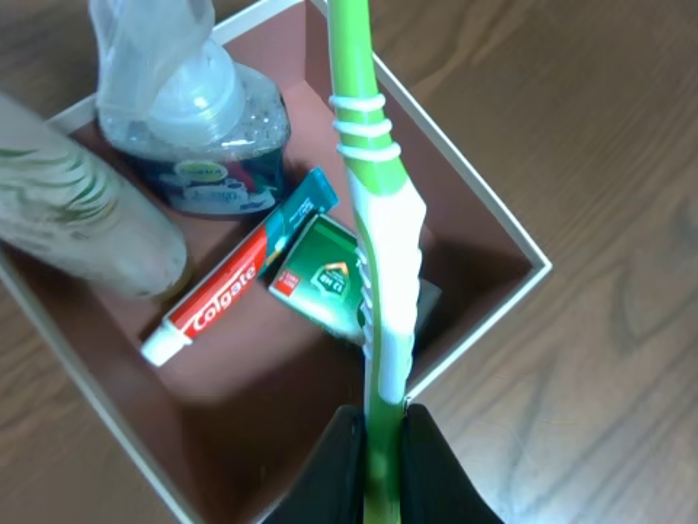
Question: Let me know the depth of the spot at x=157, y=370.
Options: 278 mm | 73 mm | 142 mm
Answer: 278 mm

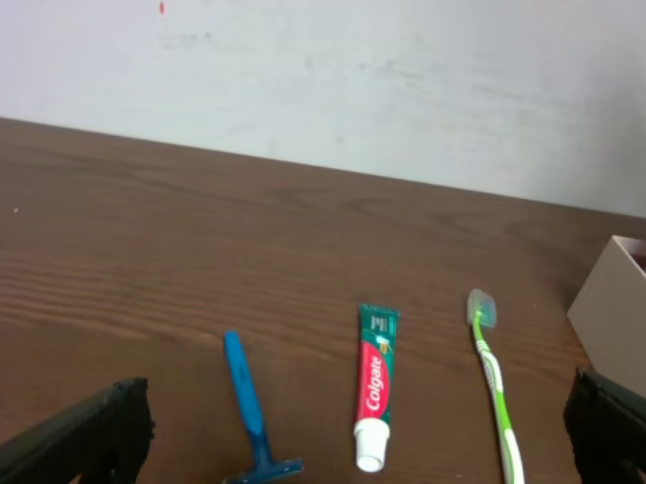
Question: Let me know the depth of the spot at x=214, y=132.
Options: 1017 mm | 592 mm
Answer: 592 mm

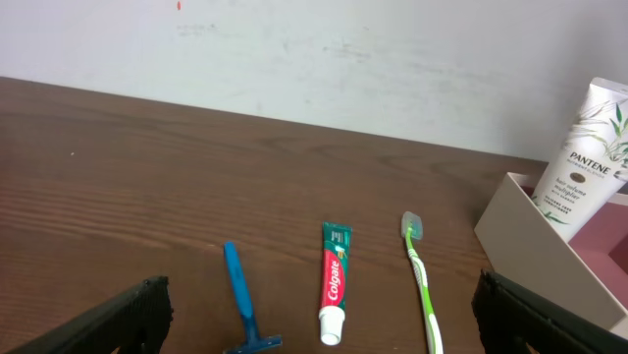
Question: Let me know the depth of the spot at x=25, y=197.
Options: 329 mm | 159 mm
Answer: 329 mm

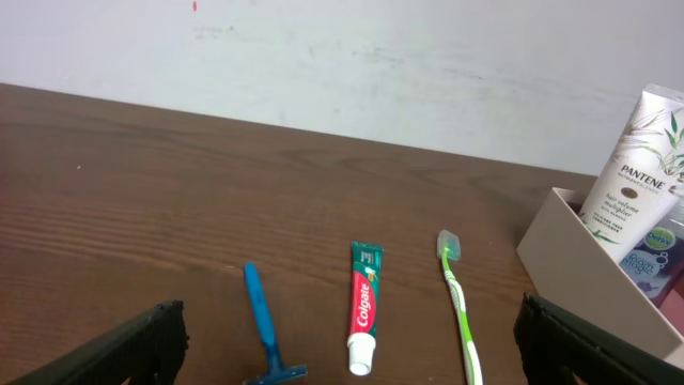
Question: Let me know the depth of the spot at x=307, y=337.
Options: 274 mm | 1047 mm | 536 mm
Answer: 274 mm

